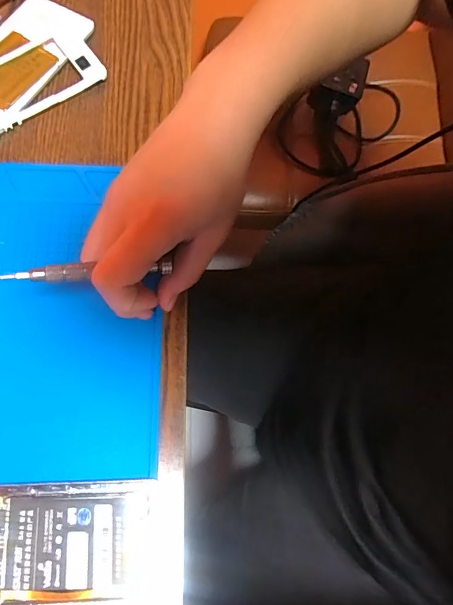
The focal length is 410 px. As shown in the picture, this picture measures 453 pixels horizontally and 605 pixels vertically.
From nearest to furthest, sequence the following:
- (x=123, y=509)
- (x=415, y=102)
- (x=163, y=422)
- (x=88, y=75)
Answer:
(x=123, y=509) < (x=163, y=422) < (x=88, y=75) < (x=415, y=102)

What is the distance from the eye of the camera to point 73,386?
27.8cm

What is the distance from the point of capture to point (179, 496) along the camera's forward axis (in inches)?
9.86

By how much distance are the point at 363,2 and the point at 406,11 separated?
48mm

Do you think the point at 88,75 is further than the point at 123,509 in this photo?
Yes

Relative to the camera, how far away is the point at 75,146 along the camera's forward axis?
33.4 centimetres

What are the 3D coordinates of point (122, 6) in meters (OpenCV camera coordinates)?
(-0.104, -0.277, 0.394)

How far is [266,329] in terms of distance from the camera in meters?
0.544

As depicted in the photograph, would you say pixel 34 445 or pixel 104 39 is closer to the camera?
pixel 34 445

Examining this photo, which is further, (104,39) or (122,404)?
(104,39)

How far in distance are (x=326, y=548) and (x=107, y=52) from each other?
54.9 cm

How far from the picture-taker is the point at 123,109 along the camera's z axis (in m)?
0.356

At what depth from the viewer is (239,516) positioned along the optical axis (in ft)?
1.641

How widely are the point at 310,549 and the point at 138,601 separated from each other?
0.968 ft

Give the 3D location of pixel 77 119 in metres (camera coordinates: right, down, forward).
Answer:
(-0.131, -0.155, 0.345)

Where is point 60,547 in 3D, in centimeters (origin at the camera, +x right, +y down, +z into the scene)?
(-10.1, 14.7, 22.6)

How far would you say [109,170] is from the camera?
0.328 m

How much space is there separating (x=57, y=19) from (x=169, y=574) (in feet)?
1.492

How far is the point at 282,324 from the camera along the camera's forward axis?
0.545 metres

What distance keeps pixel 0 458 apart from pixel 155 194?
195 mm

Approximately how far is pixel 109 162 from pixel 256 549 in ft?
1.460

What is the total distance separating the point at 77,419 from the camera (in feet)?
0.879

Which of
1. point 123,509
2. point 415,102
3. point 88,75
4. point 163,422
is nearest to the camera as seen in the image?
point 123,509
